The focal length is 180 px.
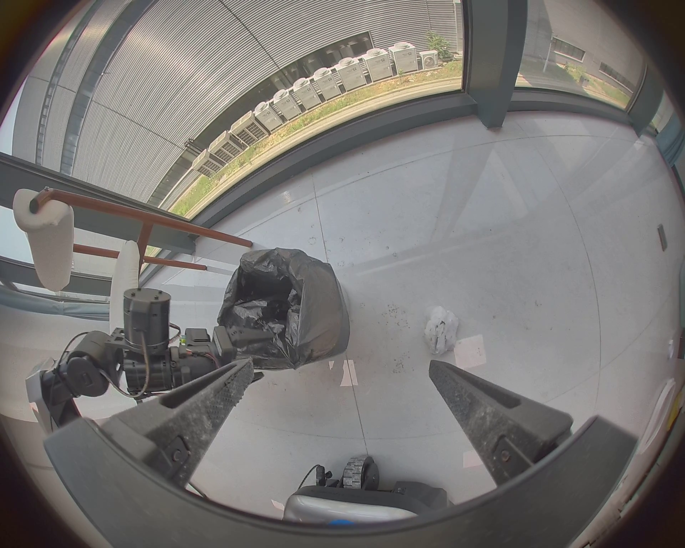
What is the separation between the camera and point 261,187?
26.51 inches

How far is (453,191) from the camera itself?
454 mm

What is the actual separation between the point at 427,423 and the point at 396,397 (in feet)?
0.394

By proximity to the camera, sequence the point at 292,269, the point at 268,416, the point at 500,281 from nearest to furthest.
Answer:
the point at 292,269 < the point at 500,281 < the point at 268,416

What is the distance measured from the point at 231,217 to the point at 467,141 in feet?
3.251

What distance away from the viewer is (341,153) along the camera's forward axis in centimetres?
59.5

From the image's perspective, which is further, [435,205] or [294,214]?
[294,214]

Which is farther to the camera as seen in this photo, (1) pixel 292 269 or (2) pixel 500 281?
(2) pixel 500 281

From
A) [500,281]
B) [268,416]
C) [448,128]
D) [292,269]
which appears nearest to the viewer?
[292,269]

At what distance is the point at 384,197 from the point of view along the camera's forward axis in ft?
1.721

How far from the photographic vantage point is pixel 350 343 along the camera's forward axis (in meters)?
0.511

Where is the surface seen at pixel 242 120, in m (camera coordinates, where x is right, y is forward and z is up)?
(-0.348, 0.489, 0.544)

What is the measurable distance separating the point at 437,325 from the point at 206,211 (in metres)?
1.071

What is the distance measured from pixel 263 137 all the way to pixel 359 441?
3.580 ft

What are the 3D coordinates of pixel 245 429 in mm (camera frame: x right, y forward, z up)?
(-421, 615, -683)

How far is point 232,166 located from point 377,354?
87.4 centimetres

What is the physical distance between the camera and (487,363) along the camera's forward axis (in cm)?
37.1

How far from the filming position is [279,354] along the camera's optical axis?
0.961 ft

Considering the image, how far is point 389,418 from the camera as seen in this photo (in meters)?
0.438

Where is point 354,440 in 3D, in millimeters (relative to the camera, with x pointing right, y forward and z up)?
(41, 460, -514)

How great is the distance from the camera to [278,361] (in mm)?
293

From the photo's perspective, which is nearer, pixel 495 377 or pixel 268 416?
pixel 495 377

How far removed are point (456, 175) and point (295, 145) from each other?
0.567 m
